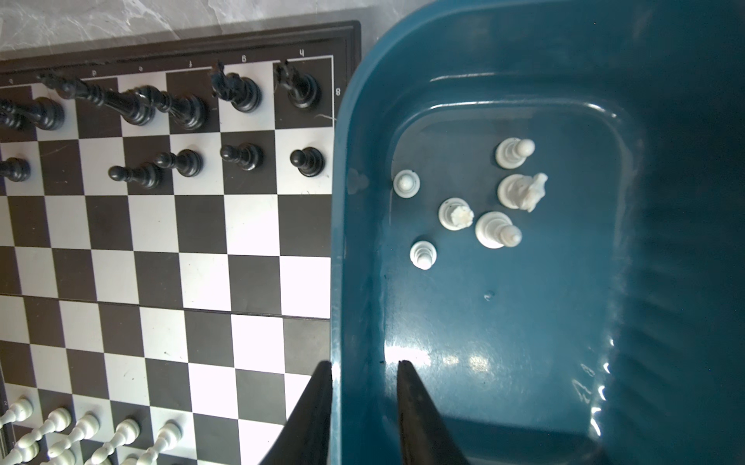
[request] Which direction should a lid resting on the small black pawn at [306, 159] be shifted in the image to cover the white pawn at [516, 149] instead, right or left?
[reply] Right
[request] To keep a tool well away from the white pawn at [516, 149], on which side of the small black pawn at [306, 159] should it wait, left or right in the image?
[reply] Left
